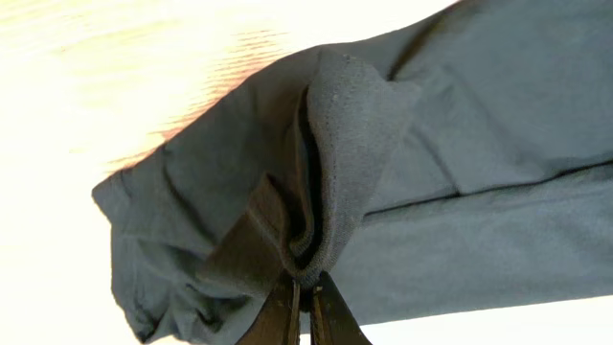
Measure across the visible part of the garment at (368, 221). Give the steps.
Physical span ≈ 26.7 cm
Edge pixels: (345, 43), (381, 321)
Apparent span = √((381 − 345)² + (321 − 43)²) = 280 px
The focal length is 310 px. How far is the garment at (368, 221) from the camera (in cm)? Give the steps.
Depth = focal length × physical span ÷ apparent span = 310 × 26.7 ÷ 280 = 29.6 cm
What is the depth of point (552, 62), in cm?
25.0
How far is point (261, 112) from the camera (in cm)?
23.9
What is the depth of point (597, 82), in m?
0.252
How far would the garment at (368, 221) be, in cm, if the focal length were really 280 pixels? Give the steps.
Depth = focal length × physical span ÷ apparent span = 280 × 26.7 ÷ 280 = 26.7 cm
